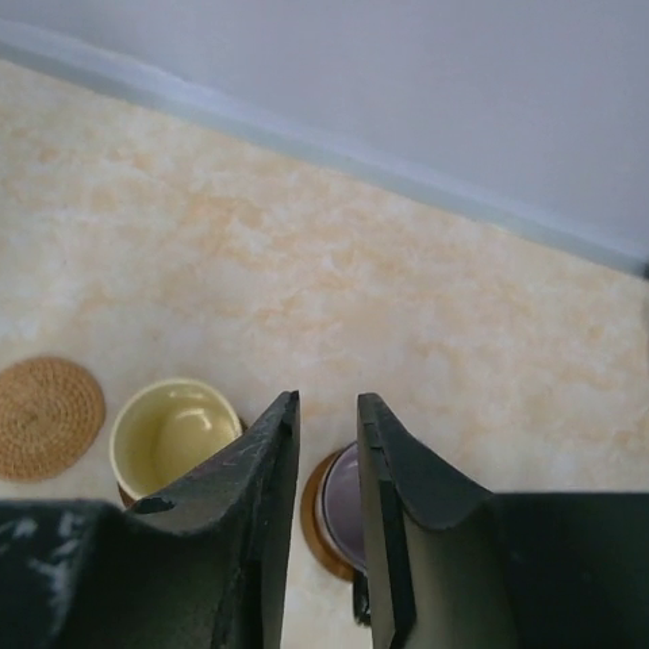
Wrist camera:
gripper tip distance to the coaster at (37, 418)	359 millimetres
